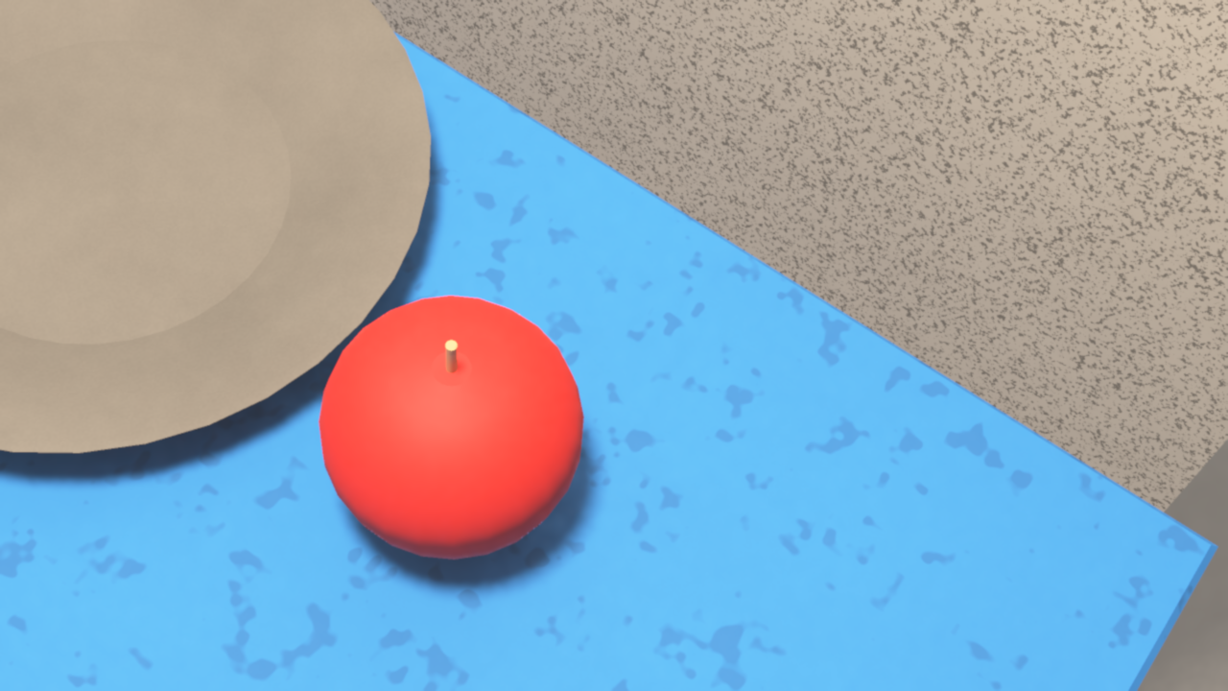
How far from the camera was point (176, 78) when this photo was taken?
46.7 centimetres

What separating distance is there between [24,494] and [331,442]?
0.280ft

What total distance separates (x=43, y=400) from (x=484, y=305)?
0.110 meters

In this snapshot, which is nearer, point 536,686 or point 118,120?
point 536,686

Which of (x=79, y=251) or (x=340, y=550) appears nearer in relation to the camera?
(x=340, y=550)

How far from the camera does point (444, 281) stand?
17.59 inches

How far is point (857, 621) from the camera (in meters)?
0.409

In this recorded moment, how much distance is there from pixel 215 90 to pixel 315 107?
30 mm

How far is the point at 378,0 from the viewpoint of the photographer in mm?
822

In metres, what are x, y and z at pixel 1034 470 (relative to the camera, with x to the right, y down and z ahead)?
(0.107, 0.032, 0.432)

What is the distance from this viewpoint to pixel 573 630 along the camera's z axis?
402mm

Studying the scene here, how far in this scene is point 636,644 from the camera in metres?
0.402

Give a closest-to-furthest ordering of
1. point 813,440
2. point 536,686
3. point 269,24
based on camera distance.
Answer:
1. point 536,686
2. point 813,440
3. point 269,24

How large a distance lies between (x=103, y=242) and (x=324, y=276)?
61 millimetres

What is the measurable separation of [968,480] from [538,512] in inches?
4.57

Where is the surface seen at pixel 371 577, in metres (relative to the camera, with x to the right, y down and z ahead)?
(-0.057, 0.055, 0.405)

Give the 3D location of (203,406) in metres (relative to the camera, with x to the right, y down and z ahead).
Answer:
(-0.097, 0.014, 0.404)

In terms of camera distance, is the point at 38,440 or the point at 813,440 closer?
the point at 38,440

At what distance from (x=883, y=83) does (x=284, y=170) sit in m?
0.274

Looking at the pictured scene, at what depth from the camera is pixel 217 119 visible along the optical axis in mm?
462

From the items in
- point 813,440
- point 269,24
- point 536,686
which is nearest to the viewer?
point 536,686

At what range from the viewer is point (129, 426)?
400 mm

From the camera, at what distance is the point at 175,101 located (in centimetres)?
46.4
